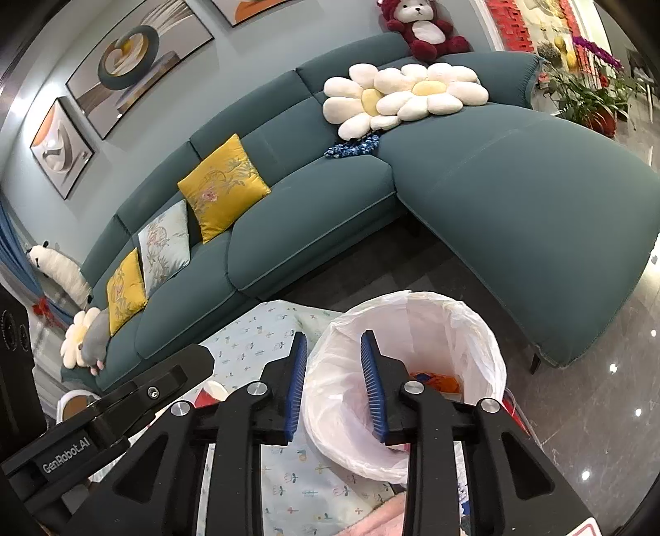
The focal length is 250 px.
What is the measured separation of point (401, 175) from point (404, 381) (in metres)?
0.80

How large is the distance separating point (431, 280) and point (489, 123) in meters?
0.63

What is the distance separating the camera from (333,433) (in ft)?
0.95

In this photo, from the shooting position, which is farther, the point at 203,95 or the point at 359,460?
the point at 203,95

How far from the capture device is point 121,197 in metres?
1.23

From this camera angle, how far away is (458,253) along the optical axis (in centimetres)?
55.7

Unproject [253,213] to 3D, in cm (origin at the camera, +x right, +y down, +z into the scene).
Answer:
(-33.2, -27.3, 103.7)

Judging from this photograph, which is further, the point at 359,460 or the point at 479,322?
the point at 479,322

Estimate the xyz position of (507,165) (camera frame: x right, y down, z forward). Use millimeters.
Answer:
(433, -275, 474)

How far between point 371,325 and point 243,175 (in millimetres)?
1001

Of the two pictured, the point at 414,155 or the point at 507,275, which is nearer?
the point at 507,275

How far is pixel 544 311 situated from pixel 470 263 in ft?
0.72

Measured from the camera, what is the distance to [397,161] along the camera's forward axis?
793 millimetres

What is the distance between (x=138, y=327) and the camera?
105.6cm

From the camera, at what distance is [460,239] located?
528 mm

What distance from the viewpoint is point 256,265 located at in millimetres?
880

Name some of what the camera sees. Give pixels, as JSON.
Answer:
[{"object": "glossy floor", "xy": [598, 392]}]

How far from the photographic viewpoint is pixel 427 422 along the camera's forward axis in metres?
0.06
